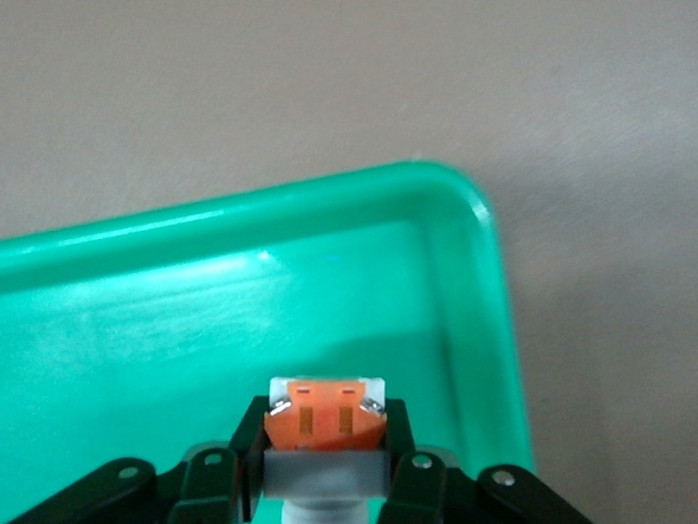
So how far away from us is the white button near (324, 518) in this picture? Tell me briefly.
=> It's about 13cm away.
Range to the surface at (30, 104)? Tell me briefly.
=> The camera is 19cm from the surface at (30, 104).
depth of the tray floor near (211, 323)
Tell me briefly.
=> About 20cm from the camera.
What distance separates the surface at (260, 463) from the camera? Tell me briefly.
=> It's about 14cm away.
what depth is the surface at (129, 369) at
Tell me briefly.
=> Looks like 20cm.
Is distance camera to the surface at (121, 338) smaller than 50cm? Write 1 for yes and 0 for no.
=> 1
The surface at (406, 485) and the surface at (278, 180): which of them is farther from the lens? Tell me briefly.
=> The surface at (278, 180) sits farther back.
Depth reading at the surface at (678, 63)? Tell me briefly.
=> The depth is 19cm.
